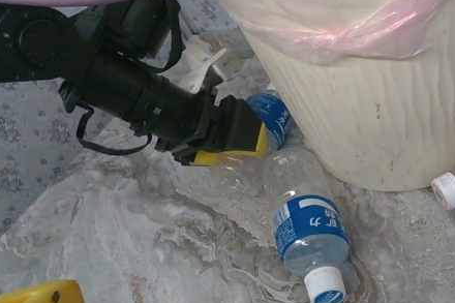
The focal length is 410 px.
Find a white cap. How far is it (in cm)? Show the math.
Pixel: (324, 282)
Endpoints: (307, 292), (343, 282)
Size in pixels = √((343 − 307)² + (292 − 282)²) = 37 px
Real size ≈ 3.0 cm
Distance = focal length × real size / size in pixels = 410 × 3.0 / 37 = 33.2 cm
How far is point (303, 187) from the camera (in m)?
0.403
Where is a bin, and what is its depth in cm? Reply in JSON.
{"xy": [372, 4], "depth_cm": 24.4}
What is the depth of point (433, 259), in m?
0.348
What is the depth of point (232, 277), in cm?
41.3
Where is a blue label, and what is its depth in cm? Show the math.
Pixel: (308, 215)
Endpoints: (275, 233), (339, 214)
Size in pixels = √((339 − 275)² + (233 − 214)²) = 67 px
Real size ≈ 6.0 cm
Distance = focal length × real size / size in pixels = 410 × 6.0 / 67 = 36.7 cm
